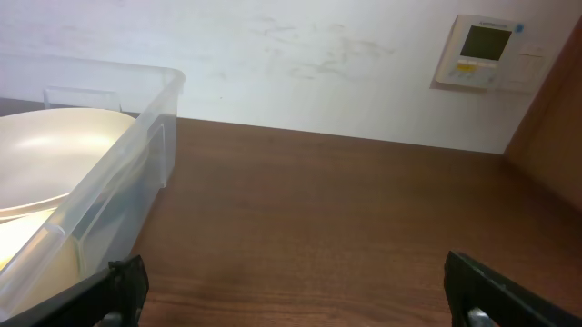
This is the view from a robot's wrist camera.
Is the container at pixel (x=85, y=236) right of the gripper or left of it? Left.
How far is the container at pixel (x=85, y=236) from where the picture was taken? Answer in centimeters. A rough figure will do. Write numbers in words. Nineteen centimetres.
